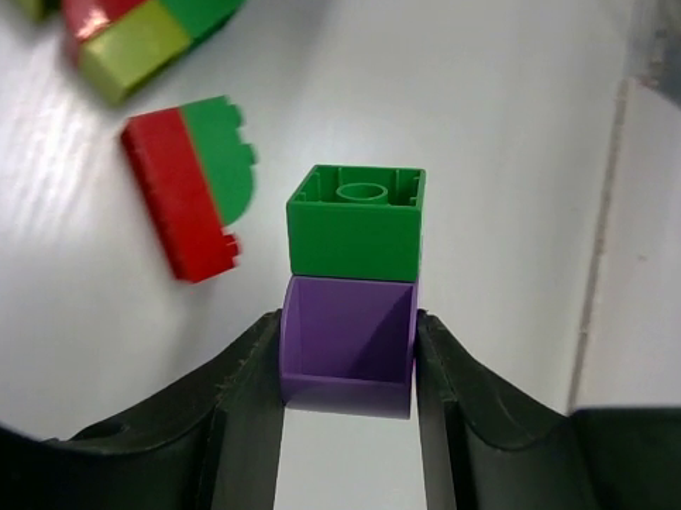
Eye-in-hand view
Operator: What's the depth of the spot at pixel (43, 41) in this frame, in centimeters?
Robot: 21.4
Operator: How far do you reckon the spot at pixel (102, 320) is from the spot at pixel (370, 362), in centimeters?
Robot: 13.3
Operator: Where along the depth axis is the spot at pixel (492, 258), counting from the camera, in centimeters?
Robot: 31.8
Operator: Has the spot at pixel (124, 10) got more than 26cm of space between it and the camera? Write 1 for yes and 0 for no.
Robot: 0
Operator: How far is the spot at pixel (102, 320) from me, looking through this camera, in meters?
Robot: 0.223
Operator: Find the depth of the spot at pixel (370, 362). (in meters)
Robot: 0.137
